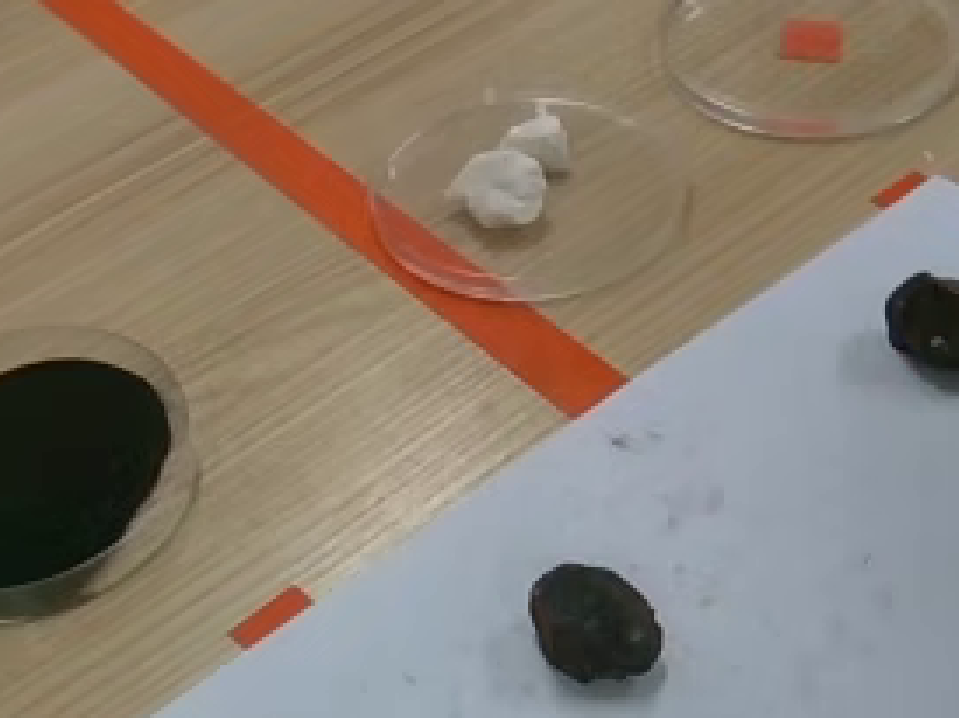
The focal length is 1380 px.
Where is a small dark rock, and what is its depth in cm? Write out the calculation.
Pixel: (593, 618)
Endpoints: (533, 623), (659, 623)
Size in pixels = 659 - 533 = 126 px
True size ≈ 2.7 cm
Depth = focal length · true size / size in pixels = 1380 · 2.7 / 126 = 29.6 cm
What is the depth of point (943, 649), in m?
0.296
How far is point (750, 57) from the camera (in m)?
0.439
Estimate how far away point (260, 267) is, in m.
0.405
